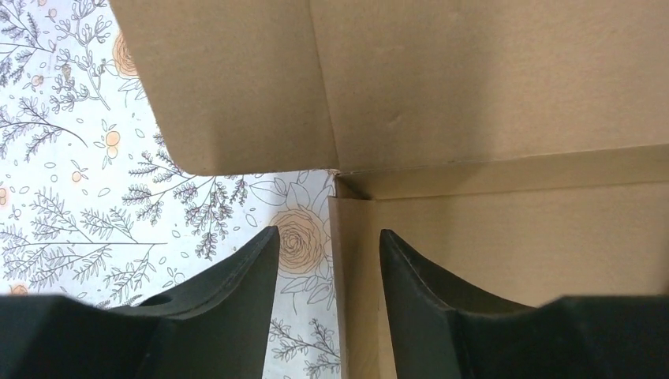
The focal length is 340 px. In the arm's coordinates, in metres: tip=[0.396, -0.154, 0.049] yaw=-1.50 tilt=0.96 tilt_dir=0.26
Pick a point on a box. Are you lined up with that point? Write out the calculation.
Box: pixel (480, 106)
Where the gripper would land if lowered straight down: (352, 231)
Offset right in the picture ≈ 0.056 m
Offset up in the picture ≈ 0.042 m
Picture right, in the arm's axes = (cos(yaw), sin(yaw)) = (cos(-1.50), sin(-1.50)) = (0.071, -0.997)
Picture up, in the arm's axes = (-sin(yaw), cos(yaw)) = (0.997, 0.071)
Move = offset right · picture right + offset up · picture up = 0.056 · (0.071, -0.997) + 0.042 · (0.997, 0.071) = (0.046, -0.053) m
Target = tip + move = (0.396, -0.154) + (0.046, -0.053) = (0.442, -0.207) m
Distance to move = √(0.046² + (-0.053)²) = 0.070 m
Lined up (within 0.02 m)? 0.070 ≥ 0.02, so no
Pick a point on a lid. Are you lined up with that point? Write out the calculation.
Lid: pixel (296, 84)
Where the gripper would land if lowered straight down: (352, 231)
Offset right in the picture ≈ 0.003 m
Offset up in the picture ≈ 0.048 m
Picture right, in the arm's axes = (cos(yaw), sin(yaw)) = (cos(-1.50), sin(-1.50)) = (0.071, -0.997)
Picture up, in the arm's axes = (-sin(yaw), cos(yaw)) = (0.997, 0.071)
Move = offset right · picture right + offset up · picture up = 0.003 · (0.071, -0.997) + 0.048 · (0.997, 0.071) = (0.048, 0.000) m
Target = tip + move = (0.396, -0.154) + (0.048, 0.000) = (0.444, -0.154) m
Distance to move = √(0.048² + 0.000²) = 0.048 m
Lined up (within 0.02 m)? 0.048 ≥ 0.02, so no
